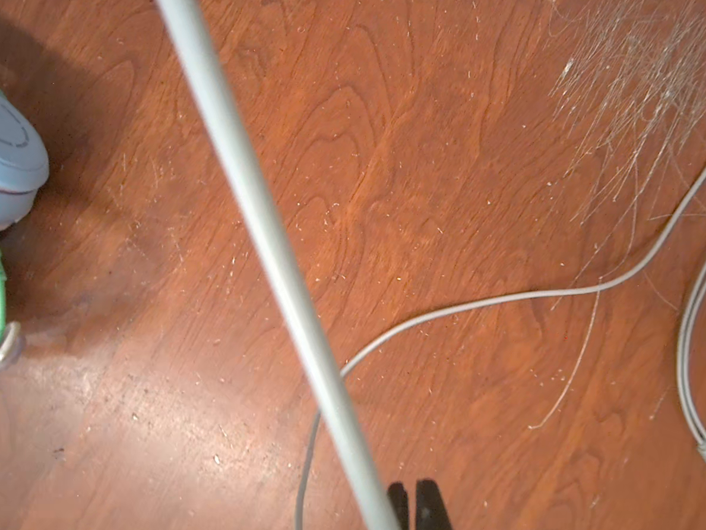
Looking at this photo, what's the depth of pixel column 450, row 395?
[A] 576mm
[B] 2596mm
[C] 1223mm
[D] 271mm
D
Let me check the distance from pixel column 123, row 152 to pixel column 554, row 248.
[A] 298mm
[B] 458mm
A
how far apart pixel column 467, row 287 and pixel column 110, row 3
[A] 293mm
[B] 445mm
A
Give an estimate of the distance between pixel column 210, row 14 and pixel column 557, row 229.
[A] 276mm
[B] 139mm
A
